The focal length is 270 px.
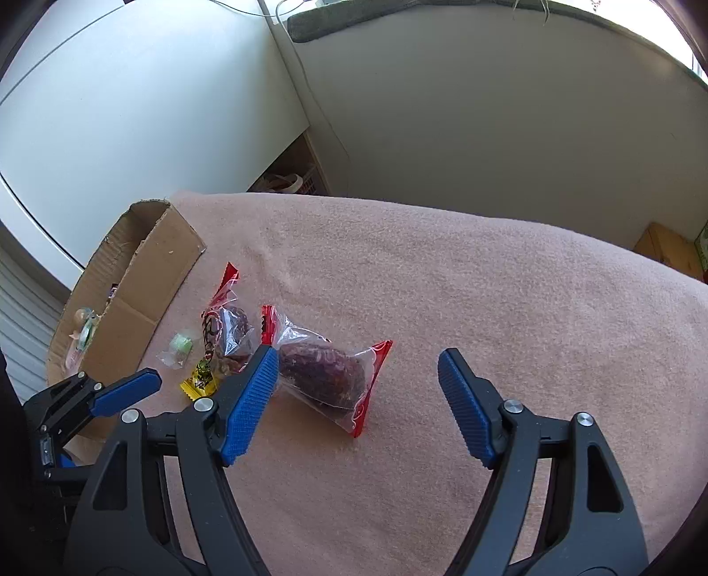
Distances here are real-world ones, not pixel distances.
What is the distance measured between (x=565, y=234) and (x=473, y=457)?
6.52 inches

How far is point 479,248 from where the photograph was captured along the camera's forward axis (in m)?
0.173

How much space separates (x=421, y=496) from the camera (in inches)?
4.08

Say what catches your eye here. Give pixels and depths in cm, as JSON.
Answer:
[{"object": "red-edged snack bag", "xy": [327, 370], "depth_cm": 12.2}]

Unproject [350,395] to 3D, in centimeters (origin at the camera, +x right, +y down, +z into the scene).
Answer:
(-0.2, 5.3, 12.0)

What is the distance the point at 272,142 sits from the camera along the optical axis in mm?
574

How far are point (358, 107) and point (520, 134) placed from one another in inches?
14.36

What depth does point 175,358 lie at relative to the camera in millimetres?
174

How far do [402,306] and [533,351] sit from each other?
86 millimetres

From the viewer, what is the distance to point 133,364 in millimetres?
188

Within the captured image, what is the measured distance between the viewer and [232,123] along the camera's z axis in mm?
458

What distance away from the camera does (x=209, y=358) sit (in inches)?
5.77

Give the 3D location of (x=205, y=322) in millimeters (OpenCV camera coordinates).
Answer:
(-99, 28, 161)

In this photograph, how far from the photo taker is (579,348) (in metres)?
0.117

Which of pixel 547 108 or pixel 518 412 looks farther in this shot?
pixel 547 108

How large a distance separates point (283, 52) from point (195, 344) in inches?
26.10

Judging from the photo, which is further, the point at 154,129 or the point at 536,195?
the point at 536,195

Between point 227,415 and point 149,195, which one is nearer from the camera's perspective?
point 227,415
